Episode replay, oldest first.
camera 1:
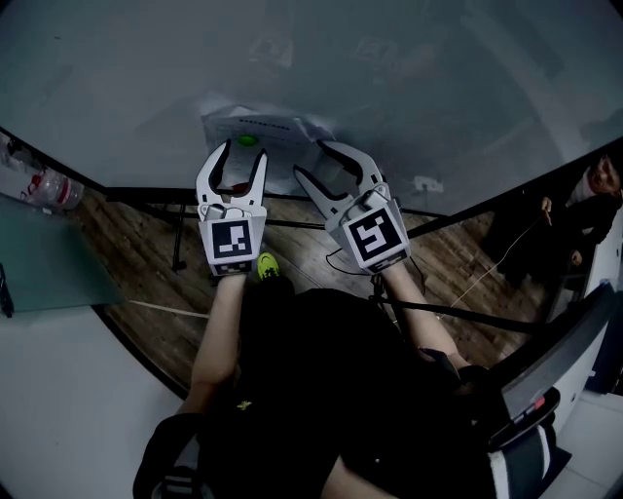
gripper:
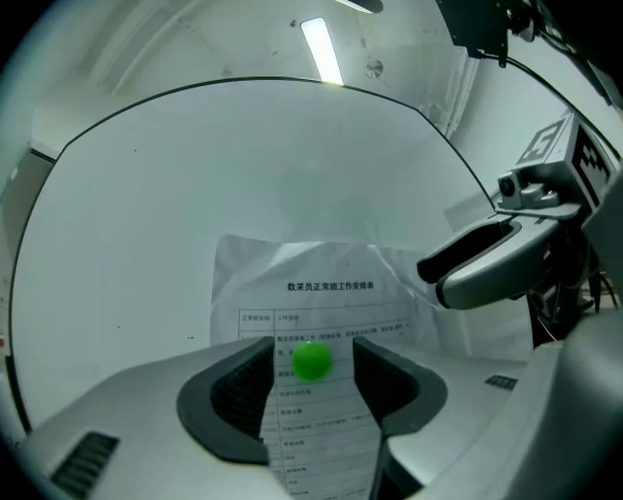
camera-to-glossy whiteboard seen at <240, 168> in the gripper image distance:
0.162 m
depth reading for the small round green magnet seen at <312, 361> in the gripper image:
0.104 m
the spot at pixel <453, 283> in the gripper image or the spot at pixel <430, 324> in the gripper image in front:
the spot at pixel <453, 283> in the gripper image
